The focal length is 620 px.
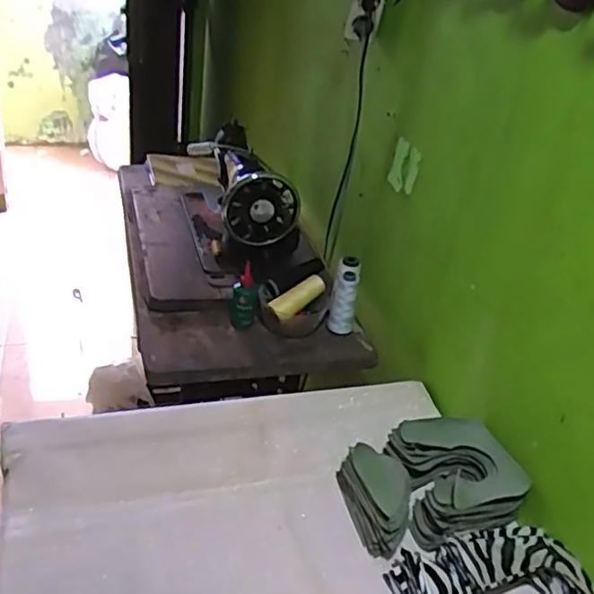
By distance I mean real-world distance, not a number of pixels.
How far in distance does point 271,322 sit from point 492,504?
50.2 cm

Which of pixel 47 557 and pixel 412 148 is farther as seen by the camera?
pixel 412 148

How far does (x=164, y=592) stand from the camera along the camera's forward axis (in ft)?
2.144

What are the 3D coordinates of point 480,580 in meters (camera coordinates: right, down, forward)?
(0.199, 0.306, 0.670)

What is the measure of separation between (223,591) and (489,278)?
53.2 centimetres

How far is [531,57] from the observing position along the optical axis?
0.757 m

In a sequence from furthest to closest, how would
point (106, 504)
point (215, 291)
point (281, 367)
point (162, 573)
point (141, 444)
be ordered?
1. point (215, 291)
2. point (281, 367)
3. point (141, 444)
4. point (106, 504)
5. point (162, 573)

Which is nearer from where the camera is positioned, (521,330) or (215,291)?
(521,330)

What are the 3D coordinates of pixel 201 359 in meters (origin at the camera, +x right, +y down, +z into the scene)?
(-0.158, 0.103, 1.023)

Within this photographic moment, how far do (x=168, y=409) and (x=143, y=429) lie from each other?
51mm

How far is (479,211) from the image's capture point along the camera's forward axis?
2.975ft

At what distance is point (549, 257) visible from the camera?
0.769 meters

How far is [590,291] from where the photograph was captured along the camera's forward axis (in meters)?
0.679

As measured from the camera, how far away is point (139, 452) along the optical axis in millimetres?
814

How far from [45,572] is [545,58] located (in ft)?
2.664

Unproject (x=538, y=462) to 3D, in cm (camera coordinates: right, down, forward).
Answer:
(29.1, 19.9, 74.5)

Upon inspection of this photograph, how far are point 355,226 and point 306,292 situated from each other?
0.259m

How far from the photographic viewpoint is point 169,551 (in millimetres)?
699

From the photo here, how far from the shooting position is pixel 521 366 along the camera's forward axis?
80.6 centimetres

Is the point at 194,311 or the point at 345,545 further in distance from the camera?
the point at 194,311

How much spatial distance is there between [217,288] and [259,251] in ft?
0.349

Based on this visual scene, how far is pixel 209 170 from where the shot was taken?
5.420 ft

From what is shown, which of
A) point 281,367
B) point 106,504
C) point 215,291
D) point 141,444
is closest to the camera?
point 106,504
